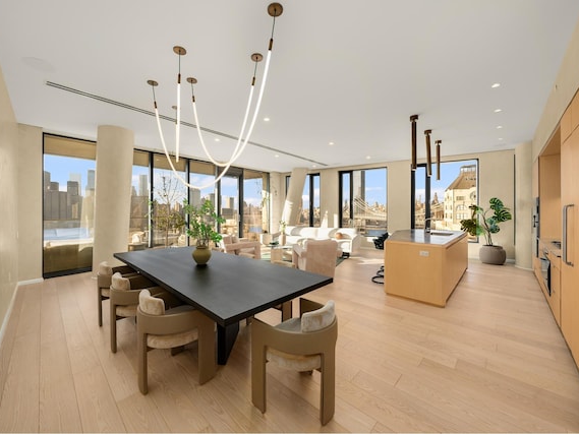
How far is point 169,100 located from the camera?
3566mm

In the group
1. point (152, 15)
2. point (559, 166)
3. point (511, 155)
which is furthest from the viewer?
point (511, 155)

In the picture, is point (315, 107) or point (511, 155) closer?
point (315, 107)

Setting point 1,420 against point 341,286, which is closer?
point 1,420

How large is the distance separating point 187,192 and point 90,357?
5417 millimetres

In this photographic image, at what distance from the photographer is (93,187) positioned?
5.29m

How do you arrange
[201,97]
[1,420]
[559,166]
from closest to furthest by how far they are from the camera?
[1,420] < [201,97] < [559,166]

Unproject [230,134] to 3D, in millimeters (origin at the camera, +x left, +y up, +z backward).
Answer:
(1253, 1733, -5158)

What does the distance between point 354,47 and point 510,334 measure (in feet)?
11.4

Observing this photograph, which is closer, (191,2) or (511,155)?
(191,2)

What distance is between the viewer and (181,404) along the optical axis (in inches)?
67.4

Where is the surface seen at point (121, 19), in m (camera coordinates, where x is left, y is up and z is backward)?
(1.42, 1.67, -2.03)

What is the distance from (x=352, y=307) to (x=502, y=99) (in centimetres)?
369

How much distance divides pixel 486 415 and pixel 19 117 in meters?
7.00

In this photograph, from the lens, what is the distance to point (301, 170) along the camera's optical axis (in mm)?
9177

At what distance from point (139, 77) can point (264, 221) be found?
763 cm

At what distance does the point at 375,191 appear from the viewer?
8810 mm

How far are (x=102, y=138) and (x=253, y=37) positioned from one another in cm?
389

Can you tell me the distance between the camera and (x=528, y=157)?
5915 millimetres

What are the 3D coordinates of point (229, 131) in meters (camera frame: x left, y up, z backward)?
(1.23, 1.74, -4.98)

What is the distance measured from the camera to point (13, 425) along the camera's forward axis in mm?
1509

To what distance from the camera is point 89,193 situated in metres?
5.27

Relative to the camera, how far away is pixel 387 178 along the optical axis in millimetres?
8366
